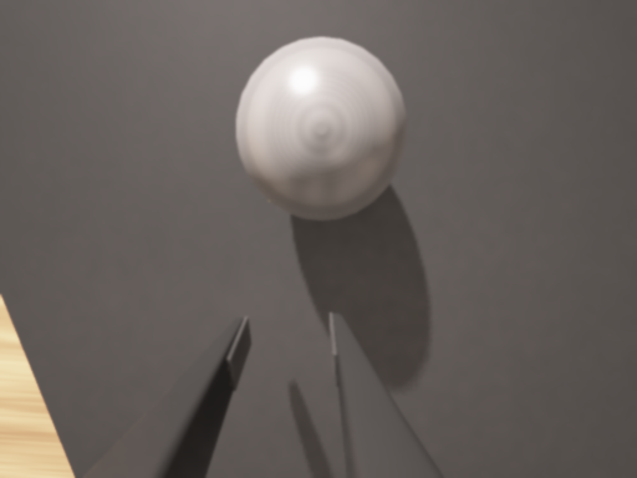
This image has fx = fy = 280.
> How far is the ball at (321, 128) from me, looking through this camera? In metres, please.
0.050 metres
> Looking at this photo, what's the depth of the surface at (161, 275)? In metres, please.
0.100 metres
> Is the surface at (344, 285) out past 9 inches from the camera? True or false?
false
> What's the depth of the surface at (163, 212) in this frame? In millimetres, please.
95 millimetres
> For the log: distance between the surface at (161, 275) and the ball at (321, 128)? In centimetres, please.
8.2 centimetres
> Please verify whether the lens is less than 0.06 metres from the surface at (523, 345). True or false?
false
